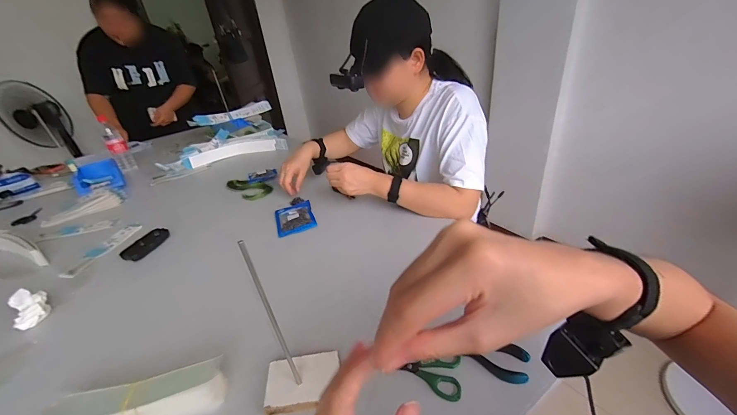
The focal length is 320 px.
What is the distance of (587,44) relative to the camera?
1.241m

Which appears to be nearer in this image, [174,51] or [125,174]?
[125,174]

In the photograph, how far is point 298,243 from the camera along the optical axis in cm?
75.8

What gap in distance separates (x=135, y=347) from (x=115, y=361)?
29mm

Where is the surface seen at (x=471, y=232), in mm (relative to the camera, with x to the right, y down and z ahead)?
(51, 12, 157)

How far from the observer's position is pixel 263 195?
0.991 metres

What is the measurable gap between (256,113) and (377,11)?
3.241 ft

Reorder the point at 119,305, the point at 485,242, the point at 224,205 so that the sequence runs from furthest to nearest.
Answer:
the point at 224,205 > the point at 119,305 > the point at 485,242

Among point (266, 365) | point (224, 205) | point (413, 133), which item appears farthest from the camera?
point (224, 205)

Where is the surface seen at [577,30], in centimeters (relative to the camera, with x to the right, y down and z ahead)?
(86.6, -73.1, 132.0)

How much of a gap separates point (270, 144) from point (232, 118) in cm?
38.7

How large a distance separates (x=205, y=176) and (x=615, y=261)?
1.136m

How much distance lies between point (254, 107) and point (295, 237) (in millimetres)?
1088

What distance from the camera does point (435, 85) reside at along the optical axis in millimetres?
816

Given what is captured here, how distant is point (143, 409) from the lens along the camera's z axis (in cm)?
40.6

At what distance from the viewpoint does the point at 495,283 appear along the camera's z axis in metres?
0.148

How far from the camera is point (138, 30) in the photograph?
157.1 cm

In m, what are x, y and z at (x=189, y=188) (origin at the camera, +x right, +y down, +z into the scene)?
(-0.573, -0.062, 1.025)

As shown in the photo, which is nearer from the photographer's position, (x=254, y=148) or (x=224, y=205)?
(x=224, y=205)

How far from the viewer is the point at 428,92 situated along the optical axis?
822 mm

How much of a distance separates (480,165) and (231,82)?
2228 millimetres

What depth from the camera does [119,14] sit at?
4.845 feet

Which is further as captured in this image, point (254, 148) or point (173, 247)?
point (254, 148)
